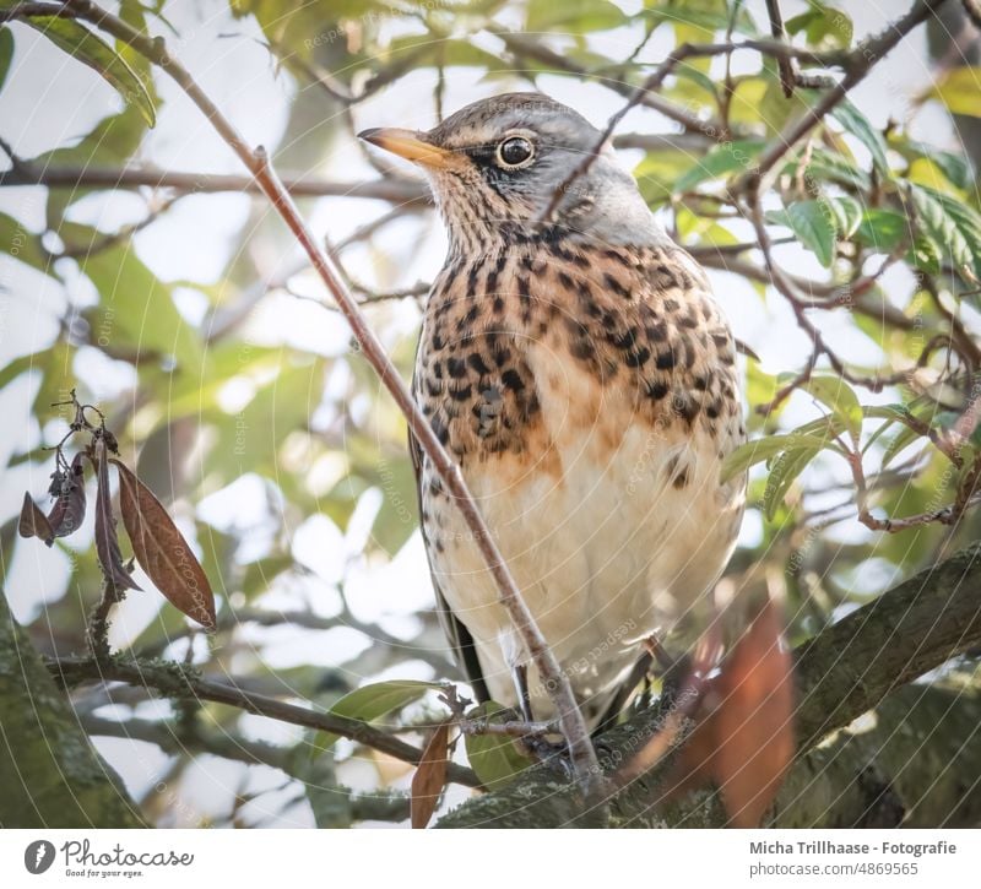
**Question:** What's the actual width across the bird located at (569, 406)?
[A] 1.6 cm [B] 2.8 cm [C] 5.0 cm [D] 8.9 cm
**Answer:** D

